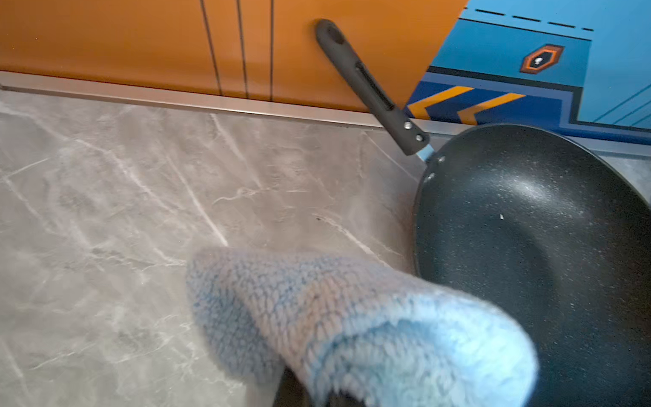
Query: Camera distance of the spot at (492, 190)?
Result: 0.382 meters
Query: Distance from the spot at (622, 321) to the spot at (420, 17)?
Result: 0.389 meters
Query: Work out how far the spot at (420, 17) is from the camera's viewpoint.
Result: 0.304 meters
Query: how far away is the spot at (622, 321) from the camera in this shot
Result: 0.335 meters
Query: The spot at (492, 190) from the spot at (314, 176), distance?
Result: 0.236 meters
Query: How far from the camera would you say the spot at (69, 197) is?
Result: 0.311 meters
